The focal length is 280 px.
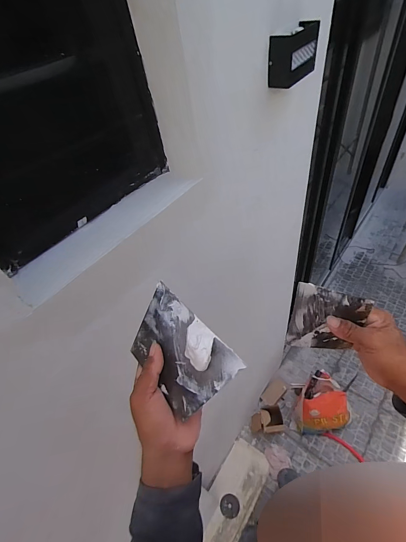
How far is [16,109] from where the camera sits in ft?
1.20

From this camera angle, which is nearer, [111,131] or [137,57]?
[137,57]

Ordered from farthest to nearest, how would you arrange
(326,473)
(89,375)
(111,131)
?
1. (326,473)
2. (111,131)
3. (89,375)

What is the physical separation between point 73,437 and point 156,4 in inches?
22.85

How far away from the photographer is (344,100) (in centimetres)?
115.3

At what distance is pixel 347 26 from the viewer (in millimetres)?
978

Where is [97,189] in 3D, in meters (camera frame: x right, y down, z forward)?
(-0.175, -0.135, 0.470)

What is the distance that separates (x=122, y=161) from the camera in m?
0.50

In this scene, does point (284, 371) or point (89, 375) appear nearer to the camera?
point (89, 375)

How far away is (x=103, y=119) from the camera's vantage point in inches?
18.75

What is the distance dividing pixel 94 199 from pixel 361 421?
2.14 m

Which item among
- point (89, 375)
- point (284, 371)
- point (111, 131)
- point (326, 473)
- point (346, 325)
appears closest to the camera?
point (346, 325)

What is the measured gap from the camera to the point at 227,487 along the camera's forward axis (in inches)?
66.78

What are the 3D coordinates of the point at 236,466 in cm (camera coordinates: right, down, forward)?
(20.7, 121.7, 175.5)

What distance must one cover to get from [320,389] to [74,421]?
1.85 metres

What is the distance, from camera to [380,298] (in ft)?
8.29

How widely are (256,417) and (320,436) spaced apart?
0.42 meters

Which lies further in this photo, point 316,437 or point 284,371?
point 284,371

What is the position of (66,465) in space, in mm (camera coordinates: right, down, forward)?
(-191, 271, 393)

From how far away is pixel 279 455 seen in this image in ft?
5.73

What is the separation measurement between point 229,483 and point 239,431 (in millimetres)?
284

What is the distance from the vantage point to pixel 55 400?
1.137 ft

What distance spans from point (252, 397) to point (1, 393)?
1879 millimetres
